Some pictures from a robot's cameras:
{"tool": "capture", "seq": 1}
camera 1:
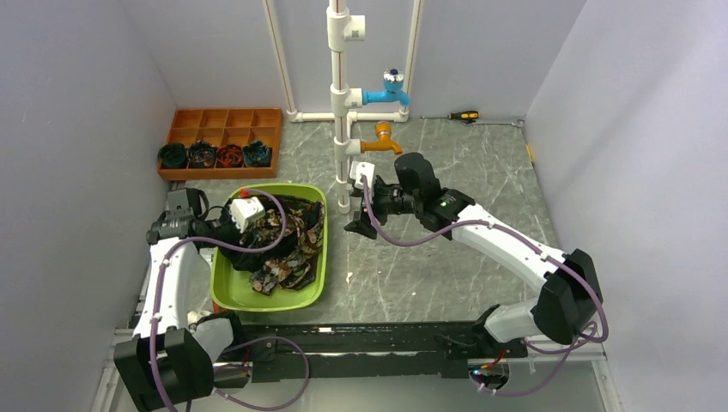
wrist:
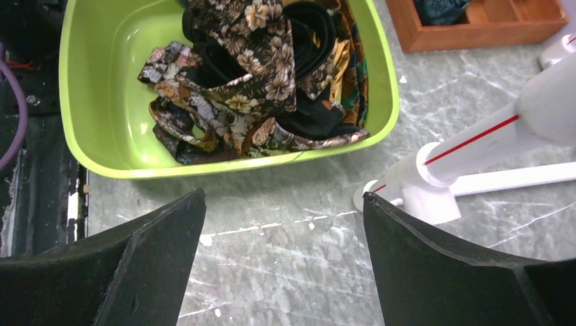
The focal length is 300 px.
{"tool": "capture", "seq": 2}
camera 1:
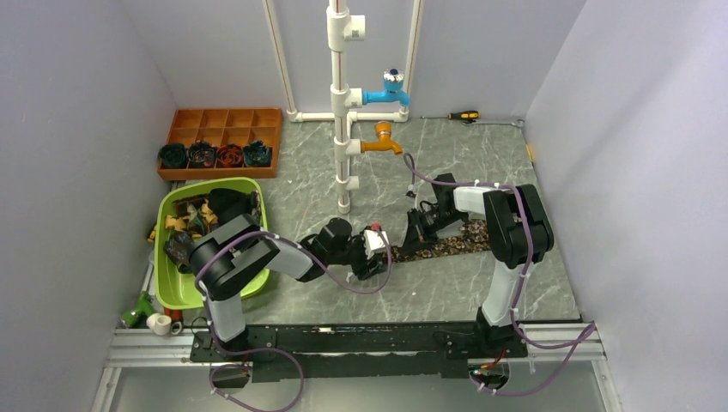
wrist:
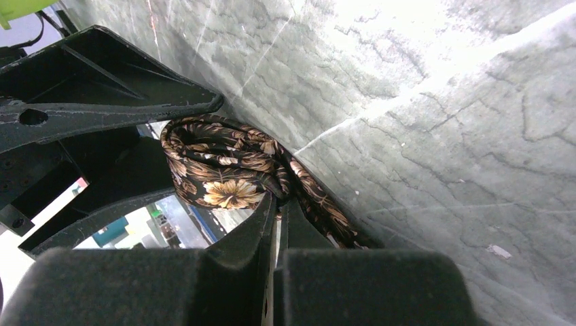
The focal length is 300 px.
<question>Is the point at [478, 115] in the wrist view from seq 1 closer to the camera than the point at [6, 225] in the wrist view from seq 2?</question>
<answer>no</answer>
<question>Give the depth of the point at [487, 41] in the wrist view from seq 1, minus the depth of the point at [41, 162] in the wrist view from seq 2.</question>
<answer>30.1cm</answer>
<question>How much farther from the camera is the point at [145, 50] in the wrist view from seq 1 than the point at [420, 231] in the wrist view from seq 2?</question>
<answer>30.3cm</answer>
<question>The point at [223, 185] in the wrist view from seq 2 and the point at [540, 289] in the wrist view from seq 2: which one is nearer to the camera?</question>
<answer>the point at [540, 289] in the wrist view from seq 2</answer>
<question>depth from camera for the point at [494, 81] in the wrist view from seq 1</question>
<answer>46.2cm</answer>
